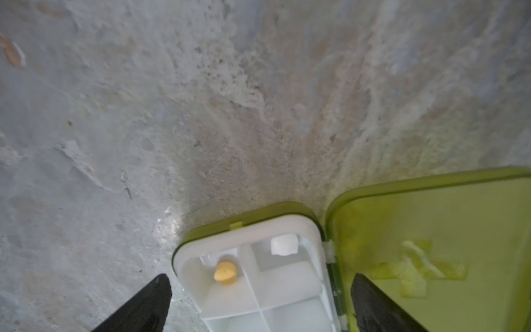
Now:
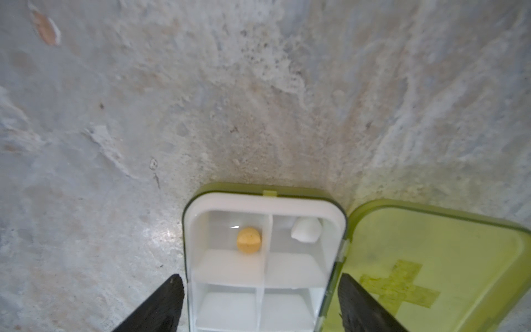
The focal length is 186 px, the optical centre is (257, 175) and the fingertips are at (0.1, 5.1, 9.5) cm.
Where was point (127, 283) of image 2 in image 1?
[111, 285]
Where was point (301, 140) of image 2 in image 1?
[264, 153]
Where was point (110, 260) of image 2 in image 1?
[93, 265]
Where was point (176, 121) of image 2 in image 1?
[140, 136]
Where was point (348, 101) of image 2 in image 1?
[309, 114]
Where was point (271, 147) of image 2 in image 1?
[235, 160]
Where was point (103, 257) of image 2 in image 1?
[86, 261]
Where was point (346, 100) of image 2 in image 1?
[307, 113]
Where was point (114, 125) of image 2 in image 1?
[83, 140]
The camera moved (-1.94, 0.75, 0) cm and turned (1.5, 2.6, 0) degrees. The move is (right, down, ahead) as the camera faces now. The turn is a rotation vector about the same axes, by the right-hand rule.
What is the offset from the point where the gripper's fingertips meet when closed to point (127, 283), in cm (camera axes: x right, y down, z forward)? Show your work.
Match in image 1: (111, 285)
Lens distortion: small
With the camera's turn undone = (111, 285) rotated by (-1.5, -2.6, 0) degrees = (94, 296)
Shift in x = 94 − 127 = -33 px
Pixels from centre = 94 − 257 = -163 px
Depth = (focal length × move right − pixels from centre × move ahead) / shift = (186 × (-1.94) − (-163) × 0) / (-33) = (-360.84 − 0) / (-33) = -360.84 / (-33) = 10.9 cm
Right of the camera ≈ -7.6 cm
Down from the camera ≈ 5.8 cm
Offset = (right, down, depth) − fingertips = (-7.6, 5.8, 10.9) − (0.1, 5.1, 9.5) = (-7.7, 0.7, 1.4) cm
Between the fingers? no
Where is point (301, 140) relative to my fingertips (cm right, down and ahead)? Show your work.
Match in image 1: (264, 153)
Lens distortion: small
With the camera's turn undone = (264, 153) rotated by (-1.5, -2.6, 0) degrees = (256, 158)
Shift in x = 256 − 301 = -45 px
Pixels from centre = 256 − 257 = -1 px
Depth = (focal length × move right − pixels from centre × move ahead) / shift = (186 × (-1.94) − (-1) × 0) / (-45) = (-360.84 − 0) / (-45) = -360.84 / (-45) = 8.0 cm
Right of the camera = (x − centre x) × depth / focal length = (301 − 257) × 8.0 / 186 = 1.9 cm
Down from the camera = (y − centre y) × depth / focal length = (140 − 175) × 8.0 / 186 = -1.5 cm
Offset = (right, down, depth) − fingertips = (1.9, -1.5, 8.0) − (0.1, 5.1, 9.5) = (1.8, -6.6, -1.5) cm
Between the fingers? no
